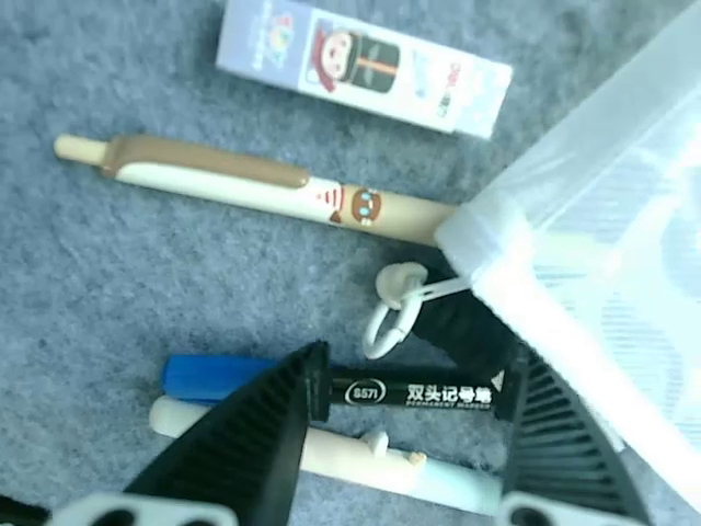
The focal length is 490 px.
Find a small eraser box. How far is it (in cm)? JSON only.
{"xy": [362, 66], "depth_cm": 10.2}
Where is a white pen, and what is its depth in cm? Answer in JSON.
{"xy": [330, 454], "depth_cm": 14.7}
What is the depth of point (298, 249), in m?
0.13
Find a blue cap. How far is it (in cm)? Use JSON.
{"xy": [206, 377], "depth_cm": 13.4}
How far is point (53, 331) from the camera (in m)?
0.14
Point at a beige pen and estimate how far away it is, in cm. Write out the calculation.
Location: (253, 181)
Endpoints: (248, 207), (258, 158)
Size in the image = √((258 − 248)² + (207 − 158)²) = 50 px
Real size ≈ 1.2 cm
Depth = focal length × real size ÷ size in the image = 490 × 1.2 ÷ 50 = 11.8 cm
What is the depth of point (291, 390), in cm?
10.6
